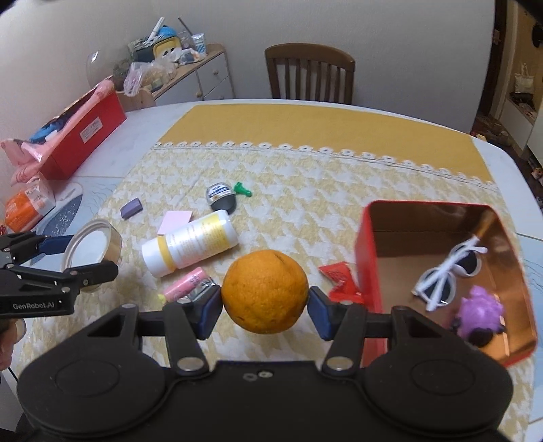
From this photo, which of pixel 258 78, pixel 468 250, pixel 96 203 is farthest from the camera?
pixel 258 78

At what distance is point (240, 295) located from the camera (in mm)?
124

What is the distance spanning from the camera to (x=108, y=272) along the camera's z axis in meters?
0.19

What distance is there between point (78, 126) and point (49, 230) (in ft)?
0.93

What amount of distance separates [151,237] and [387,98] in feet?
3.88

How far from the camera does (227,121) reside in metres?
0.50

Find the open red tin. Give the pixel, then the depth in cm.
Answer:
(368,258), 20.6 cm

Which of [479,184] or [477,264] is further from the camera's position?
[479,184]

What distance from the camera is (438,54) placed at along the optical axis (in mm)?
703

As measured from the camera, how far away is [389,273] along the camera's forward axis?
24.7cm

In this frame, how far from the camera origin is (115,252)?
0.676 feet

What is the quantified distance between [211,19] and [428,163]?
1143 mm

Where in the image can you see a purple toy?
(480, 311)

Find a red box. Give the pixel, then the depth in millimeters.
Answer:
(84, 136), 509 millimeters

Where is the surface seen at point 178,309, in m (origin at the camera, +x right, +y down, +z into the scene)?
(-0.033, 0.029, 0.088)

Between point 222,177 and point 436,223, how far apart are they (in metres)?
0.31

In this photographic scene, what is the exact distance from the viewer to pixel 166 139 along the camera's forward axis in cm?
49.2

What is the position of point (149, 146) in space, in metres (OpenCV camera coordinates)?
(-0.260, -0.190, 0.496)

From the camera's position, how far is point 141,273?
0.961 ft
